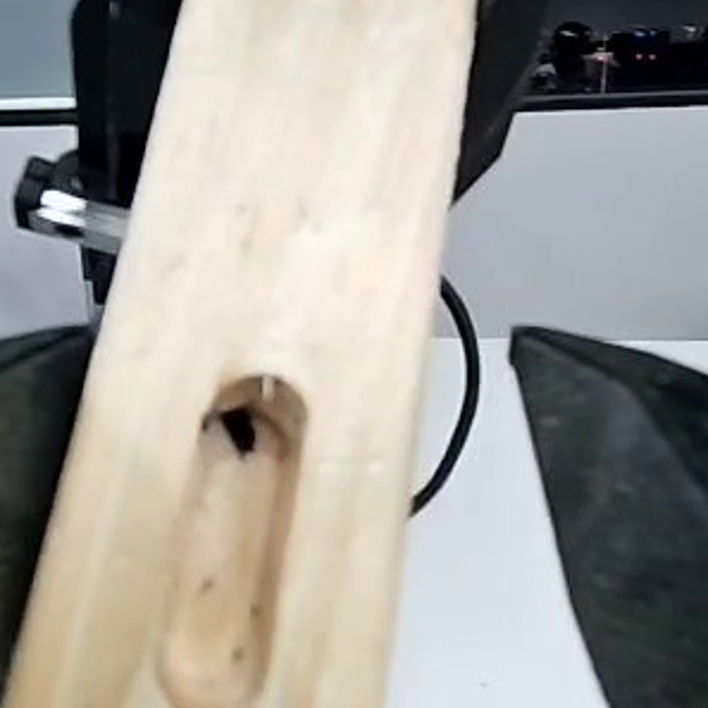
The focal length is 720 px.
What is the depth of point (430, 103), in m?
0.094
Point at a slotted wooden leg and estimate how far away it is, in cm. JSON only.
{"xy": [191, 706], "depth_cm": 7.4}
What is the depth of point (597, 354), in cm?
8.0
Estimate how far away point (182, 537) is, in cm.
7.8
